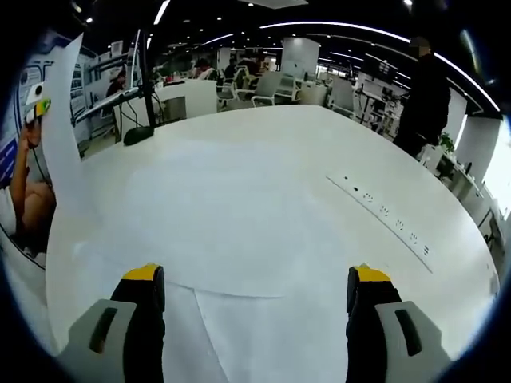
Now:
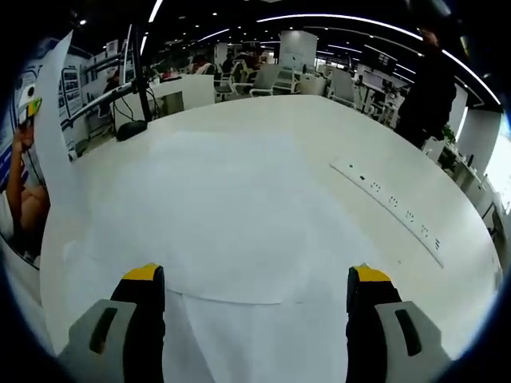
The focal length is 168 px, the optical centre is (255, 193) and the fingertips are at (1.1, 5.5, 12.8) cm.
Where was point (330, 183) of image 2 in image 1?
[325, 194]
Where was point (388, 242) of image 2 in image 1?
[377, 247]
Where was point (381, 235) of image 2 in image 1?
[370, 242]
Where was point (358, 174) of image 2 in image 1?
[352, 185]
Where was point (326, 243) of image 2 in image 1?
[320, 248]
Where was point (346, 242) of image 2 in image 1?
[338, 247]
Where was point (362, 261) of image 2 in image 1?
[361, 261]
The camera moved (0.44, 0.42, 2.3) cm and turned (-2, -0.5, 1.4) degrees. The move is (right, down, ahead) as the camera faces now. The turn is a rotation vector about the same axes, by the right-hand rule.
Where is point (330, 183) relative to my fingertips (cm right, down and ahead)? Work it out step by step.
Same point in image 1: (325, 194)
Lens distortion: small
Without the rotation = (325, 194) rotated by (2, 0.5, -1.4) degrees = (327, 186)
Shift in x = 327 - 330 = -3 px, too small to triangulate
Depth by eye: about 23.1 cm
Right of the camera: about 11.0 cm
Down from the camera: about -1.4 cm
From the fingertips = (right, down, depth) - fingertips = (11.0, -1.4, 23.1) - (1.1, 5.5, 12.8) = (9.9, -6.9, 10.3) cm
Between the fingers? no
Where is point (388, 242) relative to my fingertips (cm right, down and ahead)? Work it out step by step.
Same point in image 1: (377, 247)
Lens distortion: too large to triangulate
Depth by eye: about 15.8 cm
Right of the camera: about 16.9 cm
Down from the camera: about 6.2 cm
From the fingertips = (right, down, depth) - fingertips = (16.9, 6.2, 15.8) - (1.1, 5.5, 12.8) = (15.8, 0.7, 3.0) cm
Between the fingers? no
